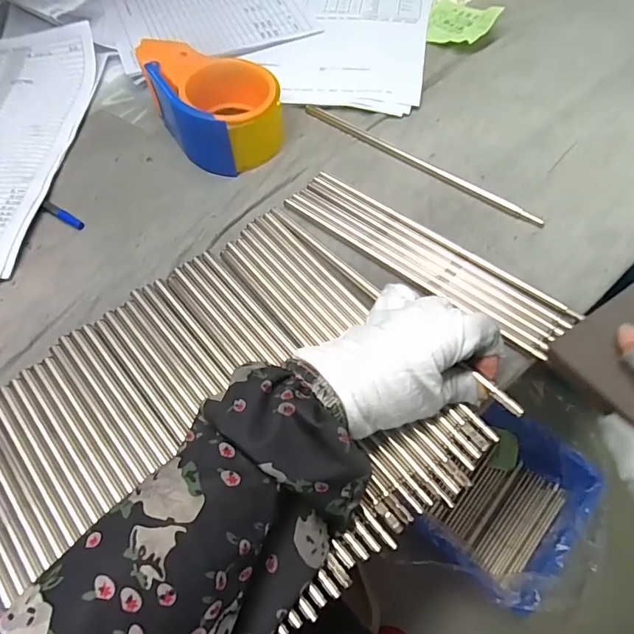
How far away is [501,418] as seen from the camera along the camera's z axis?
988 mm

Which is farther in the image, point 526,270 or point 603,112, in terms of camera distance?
point 603,112

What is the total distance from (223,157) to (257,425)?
25.6 centimetres

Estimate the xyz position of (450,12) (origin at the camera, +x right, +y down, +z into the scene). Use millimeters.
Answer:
(147, -336, 497)

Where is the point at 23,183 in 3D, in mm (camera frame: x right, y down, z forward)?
(-258, -117, 396)

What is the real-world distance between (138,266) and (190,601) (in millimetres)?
246

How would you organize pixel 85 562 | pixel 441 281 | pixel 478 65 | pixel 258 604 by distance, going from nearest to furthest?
pixel 85 562
pixel 258 604
pixel 441 281
pixel 478 65

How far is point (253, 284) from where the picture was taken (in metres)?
0.34

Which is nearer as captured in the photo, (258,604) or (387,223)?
(258,604)

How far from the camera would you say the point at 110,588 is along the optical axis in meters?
0.17

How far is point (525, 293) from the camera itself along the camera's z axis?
0.32 metres

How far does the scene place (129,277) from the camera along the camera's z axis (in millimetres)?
348

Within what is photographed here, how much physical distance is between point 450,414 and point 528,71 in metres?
0.38

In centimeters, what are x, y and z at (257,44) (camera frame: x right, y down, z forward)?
(-6.4, -29.3, 48.4)

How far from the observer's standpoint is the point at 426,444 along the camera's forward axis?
272 mm

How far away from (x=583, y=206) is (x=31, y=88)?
541mm

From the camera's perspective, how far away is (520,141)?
40.2 cm

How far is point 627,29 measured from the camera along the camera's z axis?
0.47 meters

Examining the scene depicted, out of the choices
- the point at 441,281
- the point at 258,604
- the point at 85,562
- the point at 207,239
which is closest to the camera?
the point at 85,562

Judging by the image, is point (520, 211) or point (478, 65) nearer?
point (520, 211)

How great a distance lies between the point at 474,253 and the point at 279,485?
228 mm

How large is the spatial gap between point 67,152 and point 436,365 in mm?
394

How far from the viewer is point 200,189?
0.39m
